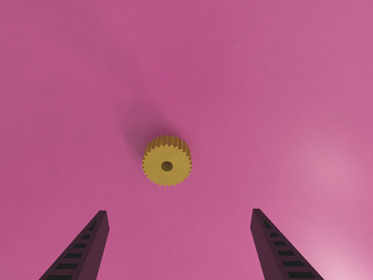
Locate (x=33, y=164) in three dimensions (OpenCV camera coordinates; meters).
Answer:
(-0.124, 0.020, 0.213)

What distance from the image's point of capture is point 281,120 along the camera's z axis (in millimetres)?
200

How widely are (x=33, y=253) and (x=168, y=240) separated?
134 millimetres

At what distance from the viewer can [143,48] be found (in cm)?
17.4

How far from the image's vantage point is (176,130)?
0.202 m

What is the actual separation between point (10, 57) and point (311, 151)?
22.7cm

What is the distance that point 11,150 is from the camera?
20.6 cm

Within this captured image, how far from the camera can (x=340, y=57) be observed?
0.590 feet

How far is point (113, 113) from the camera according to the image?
19.4 centimetres

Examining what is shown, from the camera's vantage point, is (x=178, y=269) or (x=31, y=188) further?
(x=178, y=269)

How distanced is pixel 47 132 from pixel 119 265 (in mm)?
155

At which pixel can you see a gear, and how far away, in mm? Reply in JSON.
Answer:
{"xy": [167, 153], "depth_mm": 192}

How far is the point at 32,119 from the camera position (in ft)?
0.639

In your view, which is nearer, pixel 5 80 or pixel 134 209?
pixel 5 80

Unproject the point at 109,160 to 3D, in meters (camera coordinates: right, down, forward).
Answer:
(-0.062, 0.016, 0.212)

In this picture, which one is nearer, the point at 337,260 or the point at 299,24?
the point at 299,24

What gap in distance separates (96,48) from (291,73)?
13.2 cm

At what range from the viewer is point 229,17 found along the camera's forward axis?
0.167 meters
